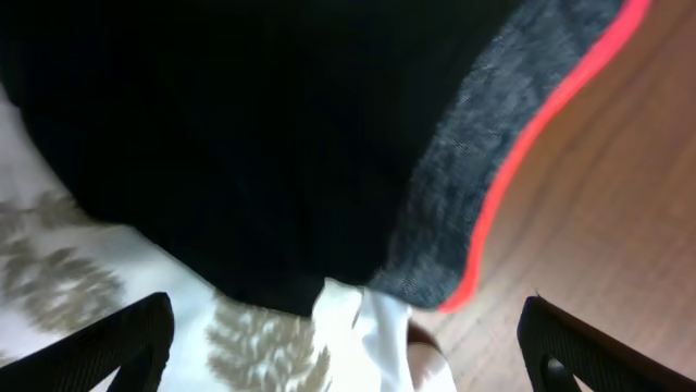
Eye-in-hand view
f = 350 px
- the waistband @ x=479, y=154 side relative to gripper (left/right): right
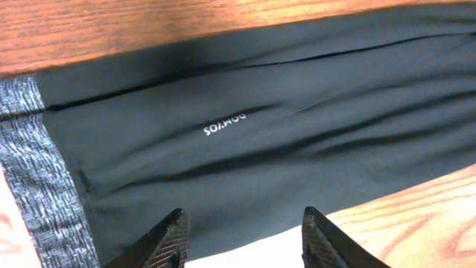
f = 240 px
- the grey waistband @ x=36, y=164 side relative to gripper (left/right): left
